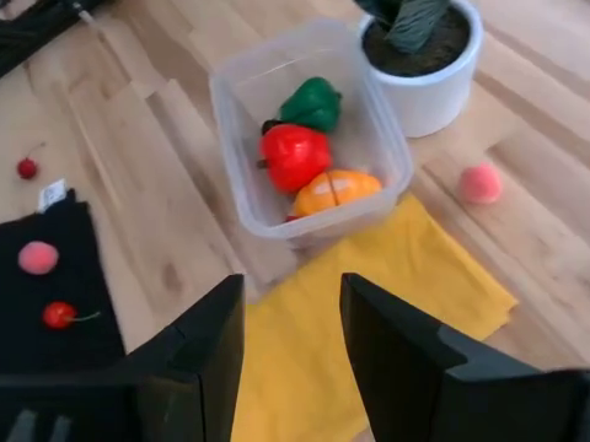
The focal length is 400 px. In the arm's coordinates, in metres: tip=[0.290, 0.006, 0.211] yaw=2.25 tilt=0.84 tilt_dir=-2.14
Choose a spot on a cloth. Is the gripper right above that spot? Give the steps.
Cloth: at (23, 348)
Going straight down, the gripper lands at: (372, 360)
Offset right in the picture ≈ -0.323 m
Offset up in the picture ≈ 0.017 m
Picture right, in the arm's axes = (cos(yaw), sin(yaw)) = (cos(2.25), sin(2.25)) = (-0.628, 0.778)
Picture up, in the arm's axes = (-sin(yaw), cos(yaw)) = (-0.778, -0.628)
Move = offset right * picture right + offset up * picture up = -0.323 * (-0.628, 0.778) + 0.017 * (-0.778, -0.628) = (0.190, -0.262) m
New position = tip + move = (0.290, 0.006) + (0.190, -0.262) = (0.480, -0.256) m
Length of the move = sqrt(0.190^2 + (-0.262)^2) = 0.324 m
Lined up (within 0.02 m)? 0.324 >= 0.02, so no
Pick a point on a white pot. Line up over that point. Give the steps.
White pot: at (428, 97)
Going straight down, the gripper lands at: (372, 360)
Offset right in the picture ≈ 0.067 m
Offset up in the picture ≈ 0.184 m
Picture right, in the arm's axes = (cos(yaw), sin(yaw)) = (cos(2.25), sin(2.25)) = (-0.628, 0.778)
Picture up, in the arm's axes = (-sin(yaw), cos(yaw)) = (-0.778, -0.628)
Move = offset right * picture right + offset up * picture up = 0.067 * (-0.628, 0.778) + 0.184 * (-0.778, -0.628) = (-0.185, -0.063) m
New position = tip + move = (0.290, 0.006) + (-0.185, -0.063) = (0.105, -0.057) m
Length of the move = sqrt((-0.185)^2 + (-0.063)^2) = 0.195 m
Already lined up (within 0.02 m)? 0.195 >= 0.02, so no
